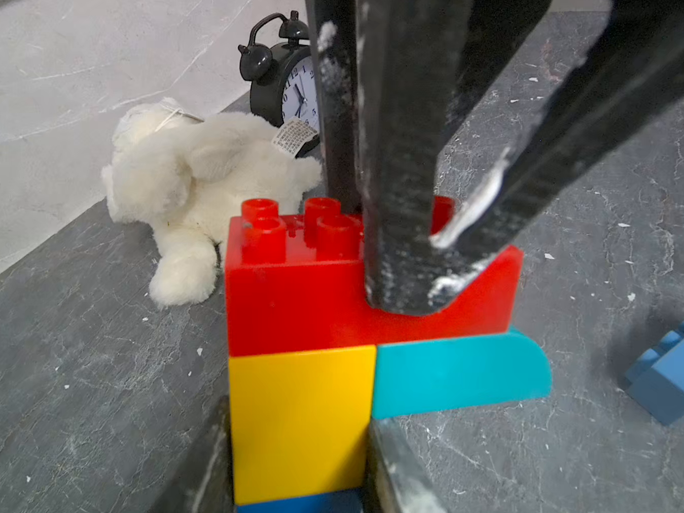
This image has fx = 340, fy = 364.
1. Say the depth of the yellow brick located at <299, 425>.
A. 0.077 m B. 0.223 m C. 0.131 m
A
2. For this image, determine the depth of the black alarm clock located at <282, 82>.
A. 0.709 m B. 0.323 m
B
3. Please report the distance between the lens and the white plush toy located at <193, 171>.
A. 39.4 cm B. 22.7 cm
B
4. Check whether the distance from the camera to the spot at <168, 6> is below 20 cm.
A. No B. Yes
A
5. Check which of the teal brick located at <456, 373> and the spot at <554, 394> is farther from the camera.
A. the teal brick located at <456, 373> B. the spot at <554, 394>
B
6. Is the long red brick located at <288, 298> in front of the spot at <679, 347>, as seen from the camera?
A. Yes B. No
A
